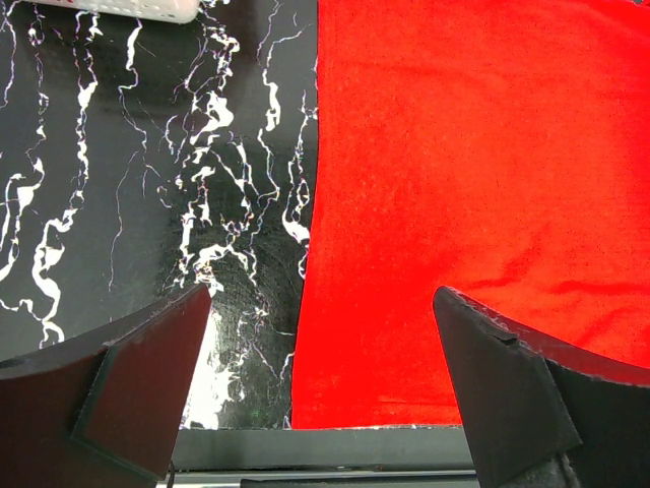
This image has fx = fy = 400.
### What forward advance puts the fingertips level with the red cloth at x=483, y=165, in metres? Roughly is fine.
Estimated 0.25 m.

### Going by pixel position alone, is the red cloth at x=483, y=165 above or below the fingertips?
In the picture, the red cloth at x=483, y=165 is above the fingertips.

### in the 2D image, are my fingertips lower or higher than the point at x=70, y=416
The fingertips are higher in the 2D image.

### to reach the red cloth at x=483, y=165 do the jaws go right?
Yes.

